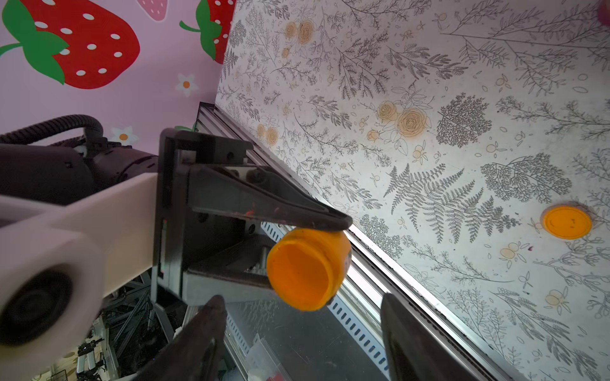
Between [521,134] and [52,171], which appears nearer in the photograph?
[52,171]

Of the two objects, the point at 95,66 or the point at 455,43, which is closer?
the point at 455,43

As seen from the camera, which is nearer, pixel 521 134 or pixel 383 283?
pixel 521 134

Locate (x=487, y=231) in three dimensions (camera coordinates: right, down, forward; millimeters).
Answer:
(238, 54, 273)

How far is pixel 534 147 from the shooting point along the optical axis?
0.24m

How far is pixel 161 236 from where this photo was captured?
11.7 centimetres

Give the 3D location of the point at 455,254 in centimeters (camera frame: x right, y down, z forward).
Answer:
(21.3, 8.8, 29.6)

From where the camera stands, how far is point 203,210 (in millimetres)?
108

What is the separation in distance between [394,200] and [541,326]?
208 millimetres

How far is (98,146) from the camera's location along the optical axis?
0.18 metres

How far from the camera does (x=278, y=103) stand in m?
0.47

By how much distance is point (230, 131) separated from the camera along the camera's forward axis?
588mm

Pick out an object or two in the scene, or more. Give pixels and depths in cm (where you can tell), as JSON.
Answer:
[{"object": "jar", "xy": [307, 269], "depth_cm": 9.1}, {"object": "lid", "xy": [567, 221]}]

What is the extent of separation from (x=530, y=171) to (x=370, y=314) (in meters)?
0.30

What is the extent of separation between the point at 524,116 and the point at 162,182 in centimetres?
36.0

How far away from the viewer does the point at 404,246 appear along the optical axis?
337 millimetres

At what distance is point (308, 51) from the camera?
40.8 centimetres

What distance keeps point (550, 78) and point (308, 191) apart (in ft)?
1.16
